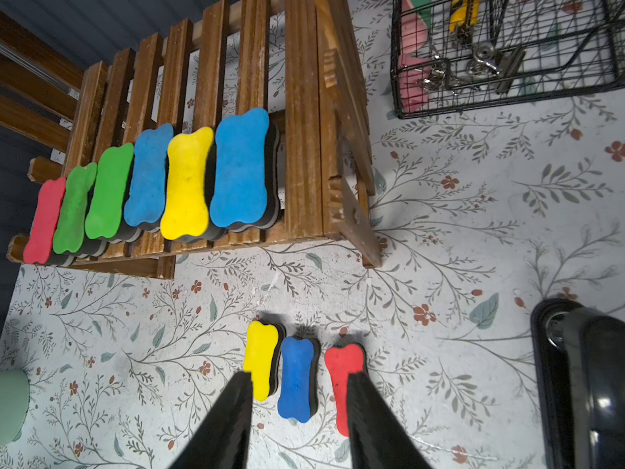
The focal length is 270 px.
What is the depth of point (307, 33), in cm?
19.3
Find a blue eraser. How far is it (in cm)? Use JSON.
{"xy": [145, 203], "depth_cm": 18.8}
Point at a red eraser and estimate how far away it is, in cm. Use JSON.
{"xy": [37, 250], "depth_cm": 22.3}
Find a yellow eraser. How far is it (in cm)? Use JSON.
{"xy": [264, 339], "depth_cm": 29.3}
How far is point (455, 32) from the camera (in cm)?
28.6
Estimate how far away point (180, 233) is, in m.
0.168
